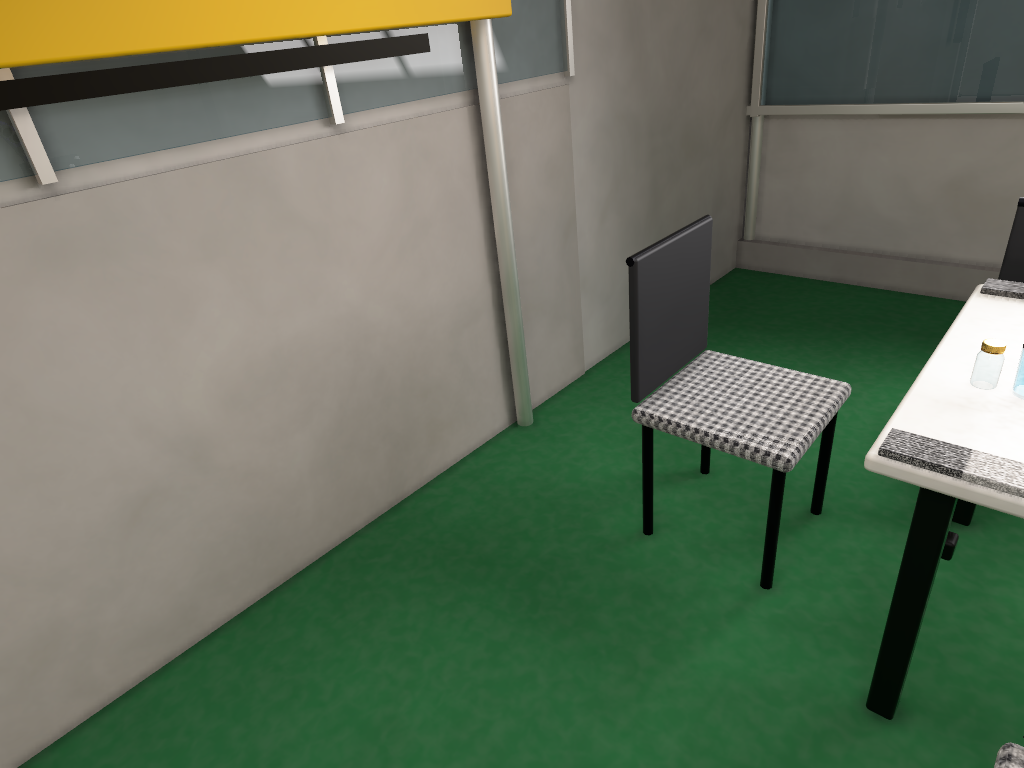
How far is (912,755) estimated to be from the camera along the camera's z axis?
1452 millimetres

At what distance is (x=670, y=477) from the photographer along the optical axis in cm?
240.4

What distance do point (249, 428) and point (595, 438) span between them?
136.5cm

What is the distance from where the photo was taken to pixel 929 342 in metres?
3.092

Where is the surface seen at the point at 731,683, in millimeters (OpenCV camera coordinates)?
(560, 765, 1651)

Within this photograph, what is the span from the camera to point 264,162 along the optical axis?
5.689 ft

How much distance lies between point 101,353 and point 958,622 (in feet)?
7.575

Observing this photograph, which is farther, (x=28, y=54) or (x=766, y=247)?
(x=766, y=247)

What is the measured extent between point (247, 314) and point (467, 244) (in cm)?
86.5

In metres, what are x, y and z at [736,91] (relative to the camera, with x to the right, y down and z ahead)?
(1.261, -1.643, 3.633)

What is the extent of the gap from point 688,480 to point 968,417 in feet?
3.812

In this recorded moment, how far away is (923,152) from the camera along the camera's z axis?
334.4 centimetres

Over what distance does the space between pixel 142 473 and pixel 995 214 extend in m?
3.896

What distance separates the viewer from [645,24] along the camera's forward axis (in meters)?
2.849

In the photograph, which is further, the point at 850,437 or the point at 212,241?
the point at 850,437

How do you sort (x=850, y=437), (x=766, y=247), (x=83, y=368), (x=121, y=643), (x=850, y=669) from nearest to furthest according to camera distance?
(x=83, y=368) < (x=850, y=669) < (x=121, y=643) < (x=850, y=437) < (x=766, y=247)

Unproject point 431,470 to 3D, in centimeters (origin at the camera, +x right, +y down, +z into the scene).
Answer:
(-31.5, 33.9, 253.2)

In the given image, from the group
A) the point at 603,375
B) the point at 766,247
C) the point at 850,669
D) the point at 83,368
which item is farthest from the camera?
the point at 766,247

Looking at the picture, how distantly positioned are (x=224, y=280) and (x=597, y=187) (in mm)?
1739

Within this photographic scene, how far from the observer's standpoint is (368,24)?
5.677ft

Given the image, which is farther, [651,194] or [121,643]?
[651,194]

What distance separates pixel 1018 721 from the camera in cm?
149.3

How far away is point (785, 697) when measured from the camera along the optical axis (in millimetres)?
1603
